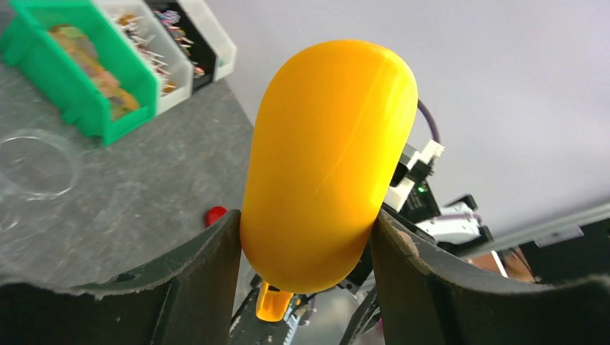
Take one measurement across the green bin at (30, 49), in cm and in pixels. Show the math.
True size ≈ 13.5 cm
Edge pixels: (46, 95), (112, 28)
Apparent size = √((112 − 46)² + (95 − 28)²) = 94 px
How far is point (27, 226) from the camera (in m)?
0.336
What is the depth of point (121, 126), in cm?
44.9
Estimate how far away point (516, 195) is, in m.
0.787
